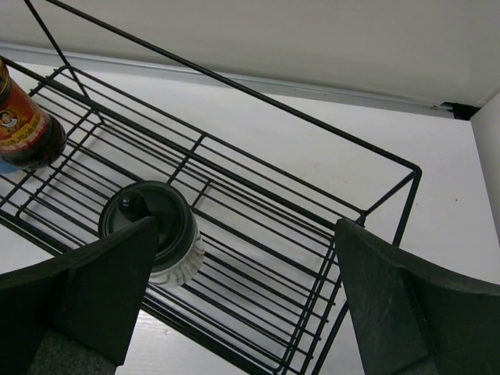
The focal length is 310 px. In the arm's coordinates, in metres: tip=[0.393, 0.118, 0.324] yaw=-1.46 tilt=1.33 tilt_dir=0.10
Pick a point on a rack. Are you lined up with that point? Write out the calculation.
Rack: at (261, 306)
Spot straight below the gripper: (242, 296)
Offset right in the image ≈ 0.025 m
Offset up in the image ≈ -0.012 m
Image right, in the arm's axes = (cos(yaw), sin(yaw)) = (cos(-1.46), sin(-1.46)) = (0.111, -0.994)
Image up, in the arm's axes = (-sin(yaw), cos(yaw)) = (0.994, 0.111)
Move = offset right · image right + offset up · image up = 0.025 · (0.111, -0.994) + (-0.012) · (0.994, 0.111) = (-0.009, -0.026) m
Goal = tip + move = (0.393, 0.118) + (-0.009, -0.026) = (0.384, 0.092) m
Distance to move = √((-0.009)² + (-0.026)²) = 0.028 m
Lined up (within 0.02 m)? 0.028 ≥ 0.02, so no
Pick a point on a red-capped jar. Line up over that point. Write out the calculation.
Red-capped jar: at (32, 136)
Spot straight below the gripper: (242, 296)
Offset right in the image ≈ -0.208 m
Offset up in the image ≈ 0.123 m
Image right, in the arm's axes = (cos(yaw), sin(yaw)) = (cos(-1.46), sin(-1.46)) = (0.111, -0.994)
Image up, in the arm's axes = (-sin(yaw), cos(yaw)) = (0.994, 0.111)
Move = offset right · image right + offset up · image up = -0.208 · (0.111, -0.994) + 0.123 · (0.994, 0.111) = (0.099, 0.220) m
Goal = tip + move = (0.393, 0.118) + (0.099, 0.220) = (0.492, 0.338) m
Distance to move = √(0.099² + 0.220²) = 0.241 m
Lined up already (within 0.02 m)? 0.241 ≥ 0.02, so no
